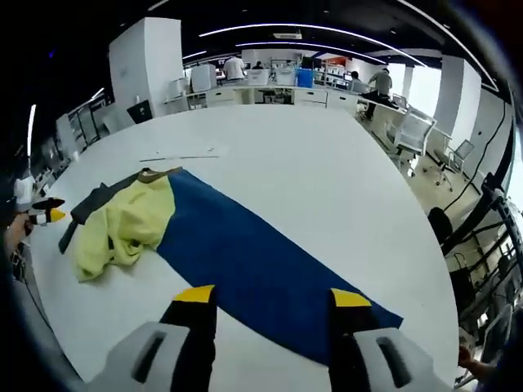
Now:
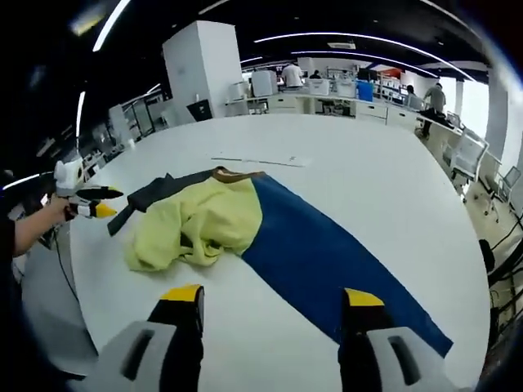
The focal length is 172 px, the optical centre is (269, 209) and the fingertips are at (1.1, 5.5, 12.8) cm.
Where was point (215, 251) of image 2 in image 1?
[135, 249]
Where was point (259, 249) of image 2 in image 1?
[171, 242]
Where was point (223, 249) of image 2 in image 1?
[142, 246]
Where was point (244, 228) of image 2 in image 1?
[155, 224]
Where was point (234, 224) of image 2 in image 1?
[146, 222]
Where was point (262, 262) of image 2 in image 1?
[175, 254]
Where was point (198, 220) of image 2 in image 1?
[115, 221]
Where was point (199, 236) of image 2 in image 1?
[118, 237]
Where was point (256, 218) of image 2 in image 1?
[165, 213]
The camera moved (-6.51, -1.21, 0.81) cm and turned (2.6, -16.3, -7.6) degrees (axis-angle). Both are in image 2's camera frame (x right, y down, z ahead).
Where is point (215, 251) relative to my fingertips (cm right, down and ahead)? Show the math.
In image 1: (135, 249)
Lens distortion: too large to triangulate
Estimated depth ≈ 23.0 cm
Right of the camera ≈ -7.6 cm
Down from the camera ≈ 5.9 cm
From the fingertips = (right, down, depth) − fingertips = (-7.6, 5.9, 23.0) − (1.1, 5.5, 12.8) = (-8.7, 0.4, 10.2) cm
Between the fingers? no
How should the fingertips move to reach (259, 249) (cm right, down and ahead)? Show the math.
In image 1: (171, 242)
Lens distortion: too large to triangulate
Estimated depth ≈ 23.0 cm
Right of the camera = (x − centre x) × depth / focal length = (259 − 269) × 23.0 / 172 = -1.3 cm
Down from the camera = (y − centre y) × depth / focal length = (249 − 209) × 23.0 / 172 = 5.3 cm
From the fingertips = (right, down, depth) − fingertips = (-1.3, 5.3, 23.0) − (1.1, 5.5, 12.8) = (-2.4, -0.2, 10.2) cm
Between the fingers? no
